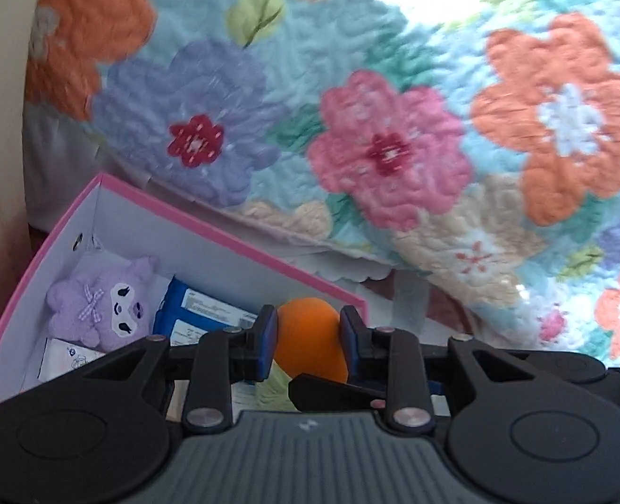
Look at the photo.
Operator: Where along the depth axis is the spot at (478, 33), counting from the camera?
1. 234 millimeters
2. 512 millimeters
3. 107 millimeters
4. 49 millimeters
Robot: 1.
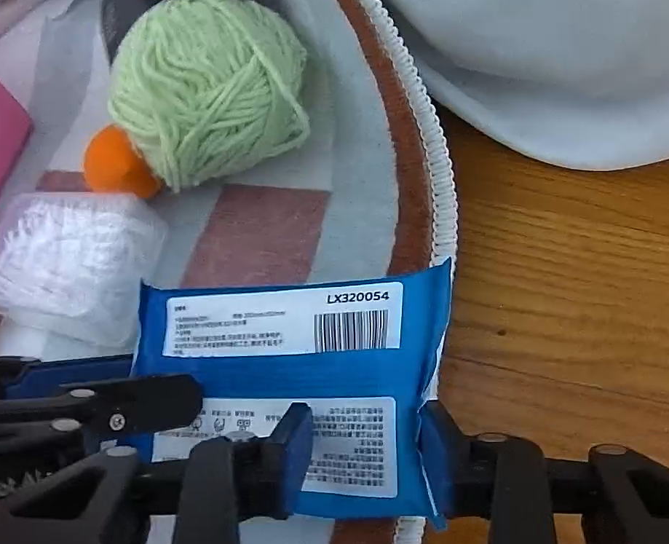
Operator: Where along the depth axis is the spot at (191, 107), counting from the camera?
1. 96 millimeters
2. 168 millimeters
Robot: 2.
